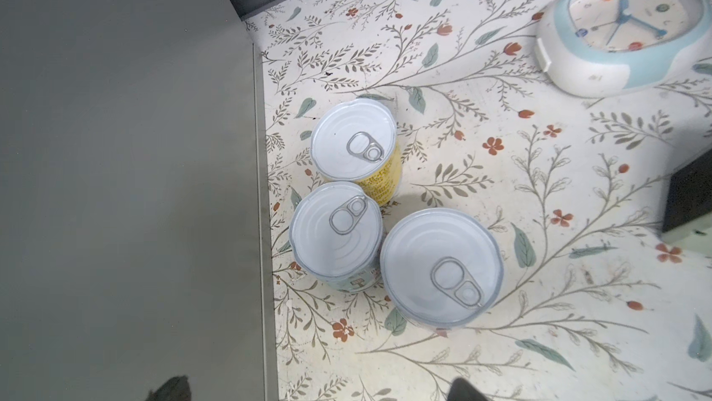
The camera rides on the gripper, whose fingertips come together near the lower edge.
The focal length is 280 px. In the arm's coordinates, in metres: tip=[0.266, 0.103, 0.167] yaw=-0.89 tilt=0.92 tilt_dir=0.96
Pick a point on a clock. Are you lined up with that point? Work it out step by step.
Clock: pixel (620, 36)
Going straight down, the gripper lands at: (380, 374)
Error right in the picture ≈ 0.214 m
Error up in the picture ≈ 0.228 m
Picture right, in the arm's axes = (cos(yaw), sin(yaw)) = (cos(-0.89), sin(-0.89)) = (0.629, -0.777)
Picture up, in the arm's axes = (-sin(yaw), cos(yaw)) = (0.777, 0.629)
Move = error right × picture right + error up × picture up = 0.214 × (0.629, -0.777) + 0.228 × (0.777, 0.629) = (0.312, -0.023) m
Target = tip + move = (0.266, 0.103) + (0.312, -0.023) = (0.578, 0.080) m
Distance to move = √(0.312² + (-0.023)²) = 0.313 m
Lined up (within 0.02 m)? 0.313 ≥ 0.02, so no
